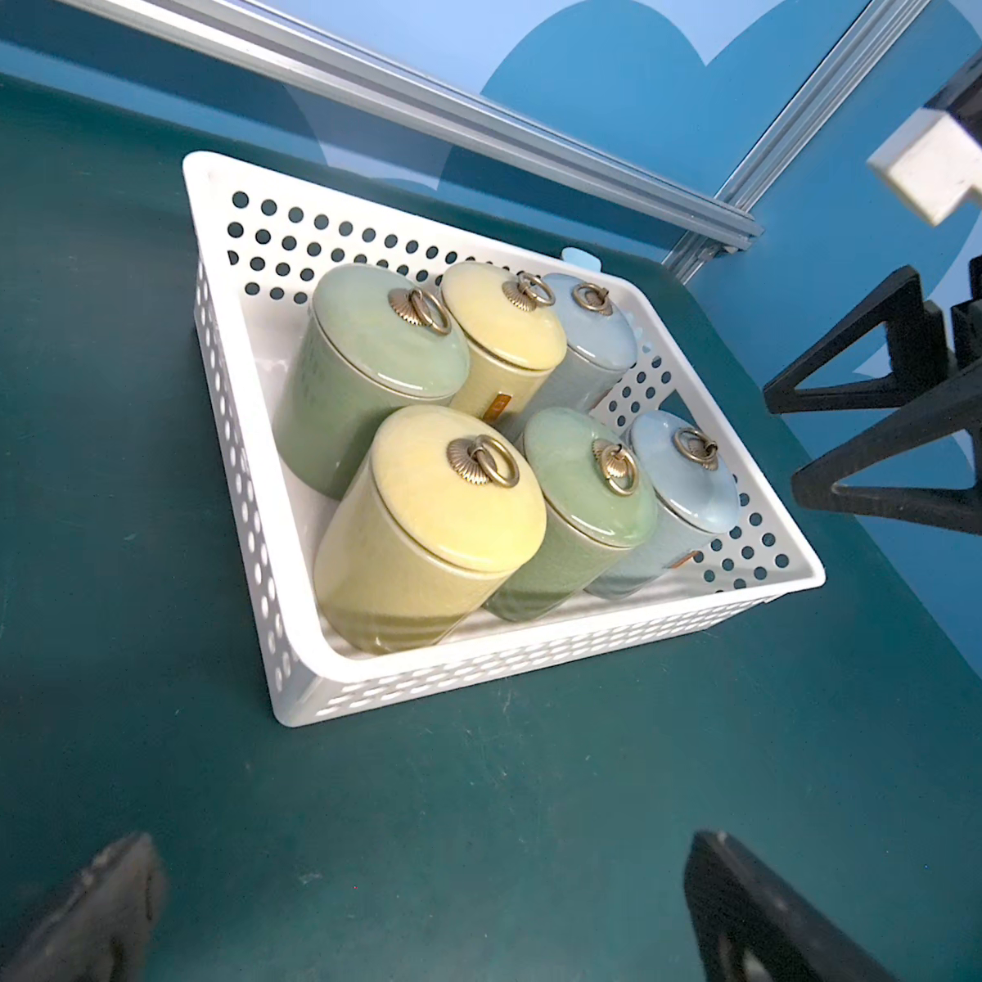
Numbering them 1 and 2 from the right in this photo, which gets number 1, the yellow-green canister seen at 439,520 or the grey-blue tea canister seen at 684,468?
the grey-blue tea canister
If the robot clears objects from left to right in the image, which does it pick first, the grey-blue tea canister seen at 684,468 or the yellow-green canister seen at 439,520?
the yellow-green canister
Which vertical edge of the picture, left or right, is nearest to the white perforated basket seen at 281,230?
left
